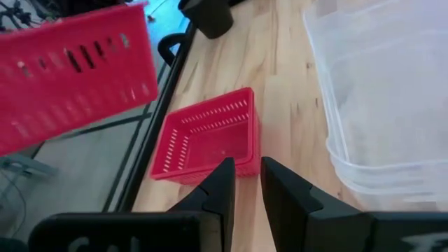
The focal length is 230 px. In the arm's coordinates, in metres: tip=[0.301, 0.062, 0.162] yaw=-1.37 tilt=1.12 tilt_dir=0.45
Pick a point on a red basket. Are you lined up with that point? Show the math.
Red basket: pixel (78, 71)
Going straight down, the gripper lands at: (317, 247)
Offset right in the picture ≈ -0.062 m
Offset up in the picture ≈ 0.040 m
Picture right, in the arm's axes = (cos(yaw), sin(yaw)) = (cos(-1.37), sin(-1.37)) = (0.199, -0.980)
Picture up, in the arm's axes = (-sin(yaw), cos(yaw)) = (0.980, 0.199)
Move = offset right × picture right + offset up × picture up = -0.062 × (0.199, -0.980) + 0.040 × (0.980, 0.199) = (0.027, 0.069) m
Goal = tip + move = (0.301, 0.062) + (0.027, 0.069) = (0.328, 0.131) m
Distance to move = √(0.027² + 0.069²) = 0.074 m
Lined up (within 0.02 m)? 0.074 ≥ 0.02, so no
